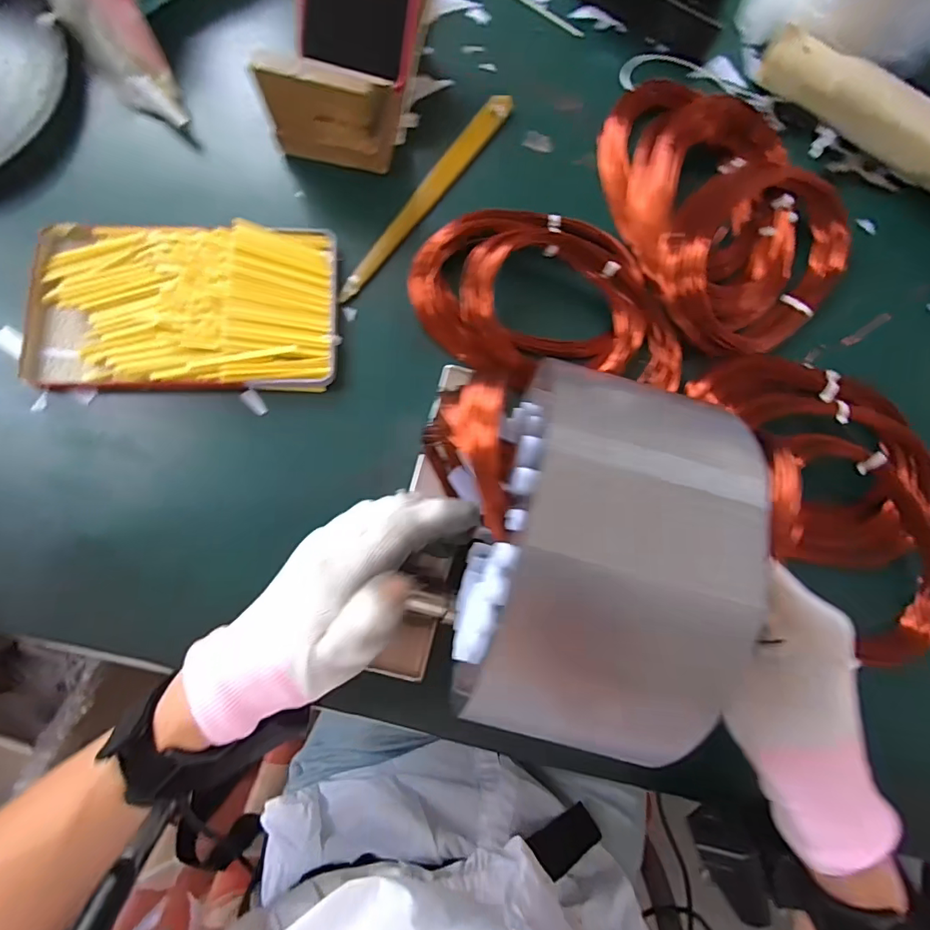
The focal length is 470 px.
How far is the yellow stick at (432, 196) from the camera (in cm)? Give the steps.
Opposite edges: (510, 95), (339, 303)
Real size ≈ 20.6 cm
Size in the image = sqrt((510 - 339)^2 + (303 - 95)^2) = 269 px
Depth = focal length * real size / size in the image = 470 * 20.6 / 269 = 36.0 cm
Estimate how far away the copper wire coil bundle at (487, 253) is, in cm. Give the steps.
Opposite edges: (409, 299), (662, 306)
Real size ≈ 18.2 cm
Size in the image = sqrt((662 - 409)^2 + (306 - 299)^2) = 253 px
Depth = focal length * real size / size in the image = 470 * 18.2 / 253 = 33.8 cm
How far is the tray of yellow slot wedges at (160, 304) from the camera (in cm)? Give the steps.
Opposite edges: (27, 304), (337, 306)
Real size ≈ 21.3 cm
Size in the image = sqrt((337 - 27)^2 + (306 - 304)^2) = 310 px
Depth = focal length * real size / size in the image = 470 * 21.3 / 310 = 32.3 cm
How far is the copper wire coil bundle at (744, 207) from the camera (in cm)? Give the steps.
Opposite edges: (613, 107), (812, 317)
Real size ≈ 21.9 cm
Size in the image = sqrt((812 - 613)^2 + (317 - 107)^2) = 289 px
Depth = focal length * real size / size in the image = 470 * 21.9 / 289 = 35.6 cm
